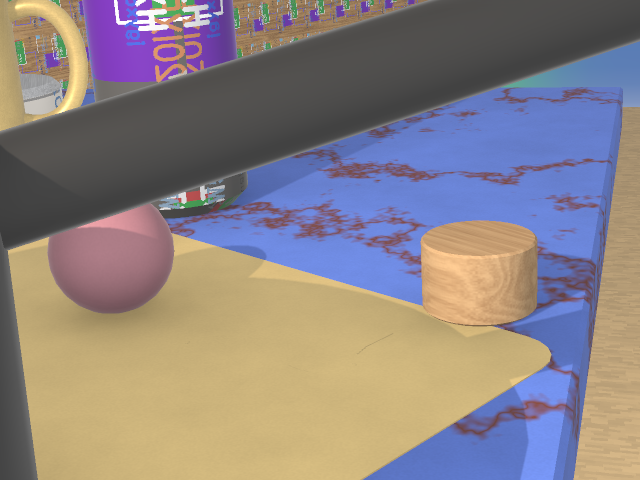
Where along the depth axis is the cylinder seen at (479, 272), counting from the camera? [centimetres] It's about 32.6 centimetres away.
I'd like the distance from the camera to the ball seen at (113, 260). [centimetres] I'd say 33.8 centimetres.
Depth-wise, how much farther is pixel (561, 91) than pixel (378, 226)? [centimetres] By about 25.6 centimetres.
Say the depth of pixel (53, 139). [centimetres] I'd say 19.2 centimetres.
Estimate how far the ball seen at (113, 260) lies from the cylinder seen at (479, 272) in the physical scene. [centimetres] Around 11.8 centimetres, point to point.
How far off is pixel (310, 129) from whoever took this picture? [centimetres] Depth: 20.4 centimetres.
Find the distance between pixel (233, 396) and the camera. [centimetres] Close to 29.6 centimetres.
